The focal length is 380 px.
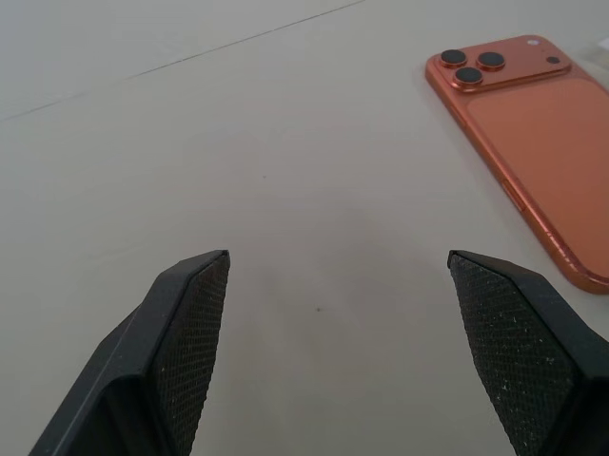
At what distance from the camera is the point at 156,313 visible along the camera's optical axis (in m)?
0.065

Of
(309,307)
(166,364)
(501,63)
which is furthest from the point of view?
(501,63)

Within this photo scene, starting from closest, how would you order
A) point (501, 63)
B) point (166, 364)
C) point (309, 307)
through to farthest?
point (166, 364) < point (309, 307) < point (501, 63)

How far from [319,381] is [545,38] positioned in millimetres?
237

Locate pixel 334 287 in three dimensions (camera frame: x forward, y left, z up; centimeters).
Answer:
(12.9, -1.0, -2.0)

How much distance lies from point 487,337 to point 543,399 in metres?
0.020

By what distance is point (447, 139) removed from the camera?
17.8 cm

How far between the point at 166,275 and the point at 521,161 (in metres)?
0.146

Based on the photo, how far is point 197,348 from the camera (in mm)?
74

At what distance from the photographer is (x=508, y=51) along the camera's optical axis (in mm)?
194

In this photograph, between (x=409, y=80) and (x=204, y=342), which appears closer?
(x=204, y=342)

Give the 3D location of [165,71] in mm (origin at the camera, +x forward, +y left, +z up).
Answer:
(222, 83, 94)

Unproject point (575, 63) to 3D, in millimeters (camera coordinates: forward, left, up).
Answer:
(191, -139, 85)

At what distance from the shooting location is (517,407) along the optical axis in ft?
0.226

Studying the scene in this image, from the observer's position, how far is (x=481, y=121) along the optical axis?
171 millimetres

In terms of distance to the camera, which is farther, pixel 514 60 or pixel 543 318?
pixel 514 60

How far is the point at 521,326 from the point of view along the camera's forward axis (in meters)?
0.068

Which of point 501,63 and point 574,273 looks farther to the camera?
point 501,63

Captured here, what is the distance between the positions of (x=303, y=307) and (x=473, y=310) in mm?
55

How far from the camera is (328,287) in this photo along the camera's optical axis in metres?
0.129

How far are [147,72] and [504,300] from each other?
0.228 metres

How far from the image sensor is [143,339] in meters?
0.060

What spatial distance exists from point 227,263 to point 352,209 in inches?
2.67
